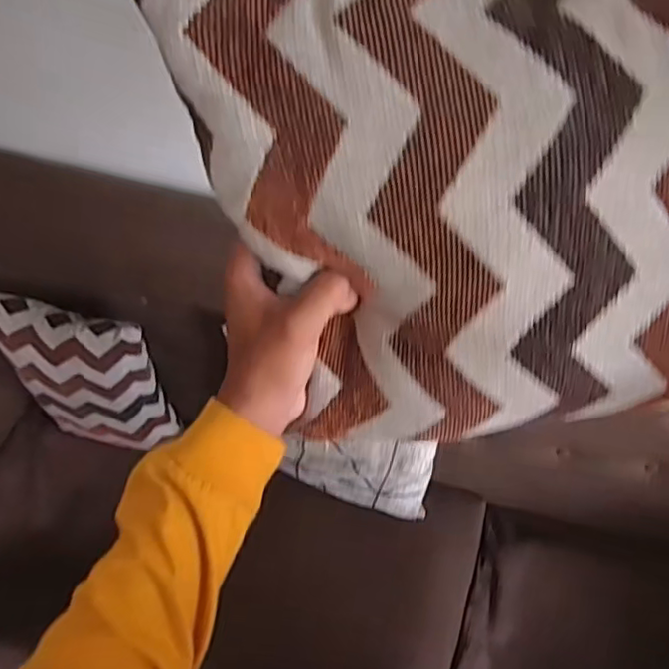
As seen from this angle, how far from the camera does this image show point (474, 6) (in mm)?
275

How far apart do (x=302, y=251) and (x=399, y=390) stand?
0.10 metres

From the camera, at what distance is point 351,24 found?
27.4 cm

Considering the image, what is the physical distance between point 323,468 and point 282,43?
0.87 m

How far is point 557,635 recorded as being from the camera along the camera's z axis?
1.01 metres

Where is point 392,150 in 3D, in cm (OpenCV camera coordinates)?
(2.7, -8.1, 27.6)

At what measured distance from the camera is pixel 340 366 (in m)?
0.37

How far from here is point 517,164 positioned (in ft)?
0.88

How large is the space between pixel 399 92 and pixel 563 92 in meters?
0.07

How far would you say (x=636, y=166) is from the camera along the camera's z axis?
0.27 metres

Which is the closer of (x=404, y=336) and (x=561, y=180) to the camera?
(x=561, y=180)

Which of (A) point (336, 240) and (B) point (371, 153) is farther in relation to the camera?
(A) point (336, 240)

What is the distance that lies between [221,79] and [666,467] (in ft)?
3.11

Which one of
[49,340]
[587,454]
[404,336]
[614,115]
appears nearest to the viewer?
[614,115]

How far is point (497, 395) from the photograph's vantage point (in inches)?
13.34

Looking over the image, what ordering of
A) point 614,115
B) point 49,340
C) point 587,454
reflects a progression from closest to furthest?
point 614,115 → point 587,454 → point 49,340

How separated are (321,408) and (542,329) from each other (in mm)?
148

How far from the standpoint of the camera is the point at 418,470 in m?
0.99

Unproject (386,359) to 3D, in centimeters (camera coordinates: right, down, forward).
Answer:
(3.0, 1.4, 34.7)

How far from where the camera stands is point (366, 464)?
101.8 cm

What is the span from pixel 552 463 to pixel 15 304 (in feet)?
3.13

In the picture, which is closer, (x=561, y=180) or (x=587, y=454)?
(x=561, y=180)

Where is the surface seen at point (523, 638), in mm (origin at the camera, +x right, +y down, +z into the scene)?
(330, 535, 1012)
